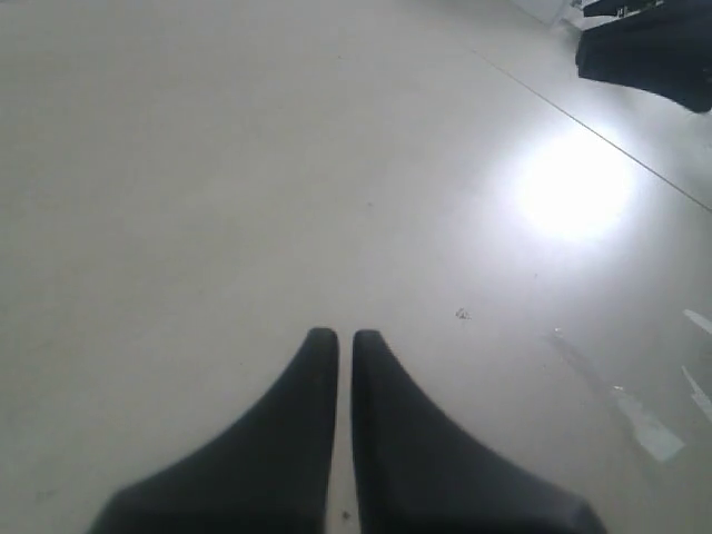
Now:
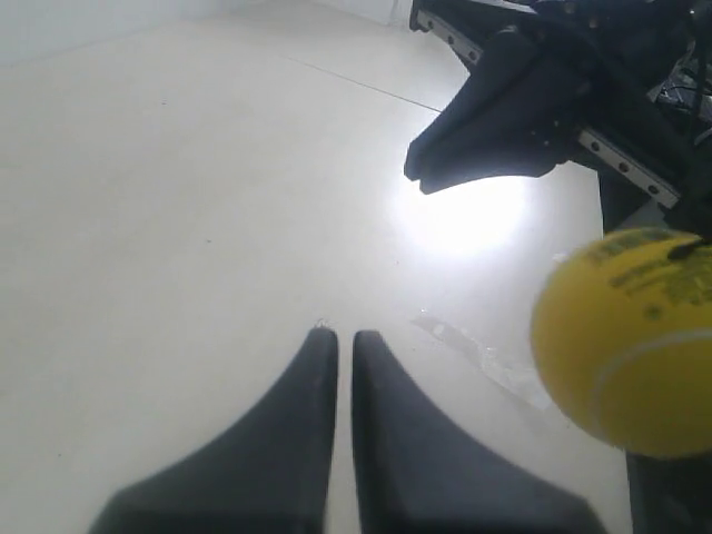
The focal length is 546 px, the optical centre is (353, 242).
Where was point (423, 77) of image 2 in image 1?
[576, 87]
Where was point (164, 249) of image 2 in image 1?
[329, 202]
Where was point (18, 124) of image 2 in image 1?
[212, 44]
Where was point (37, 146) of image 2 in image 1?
[227, 70]
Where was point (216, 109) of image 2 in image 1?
[381, 73]
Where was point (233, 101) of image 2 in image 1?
[396, 69]
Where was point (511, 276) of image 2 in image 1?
[642, 320]
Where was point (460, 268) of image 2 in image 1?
[593, 298]
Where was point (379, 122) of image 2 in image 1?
[530, 126]
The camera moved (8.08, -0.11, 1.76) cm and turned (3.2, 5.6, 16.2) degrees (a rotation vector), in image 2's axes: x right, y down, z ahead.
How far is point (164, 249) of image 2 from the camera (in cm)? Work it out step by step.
In image 1: (329, 202)
Lens distortion: small
Without the rotation = (329, 202) rotated by (-3.2, -5.6, -16.2) degrees = (270, 248)
Parallax in x = 270 - 164 = 106 px
Pixels from centre = 270 - 353 = -83 px
Depth = (focal length * move right - pixels from centre * move ahead) / parallax = (546 * 8.08 - (-83) * 1.76) / 106 = (4411.68 - (-146.08)) / 106 = 4557.76 / 106 = 43.0 cm
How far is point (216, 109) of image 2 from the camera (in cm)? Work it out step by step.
In image 1: (381, 73)
Lens distortion: small
Without the rotation = (381, 73) rotated by (-3.2, -5.6, -16.2) degrees = (285, 111)
Parallax in x = 285 - 216 = 69 px
Pixels from centre = 285 - 353 = -68 px
Depth = (focal length * move right - pixels from centre * move ahead) / parallax = (546 * 8.08 - (-68) * 1.76) / 69 = (4411.68 - (-119.68)) / 69 = 4531.36 / 69 = 65.7 cm
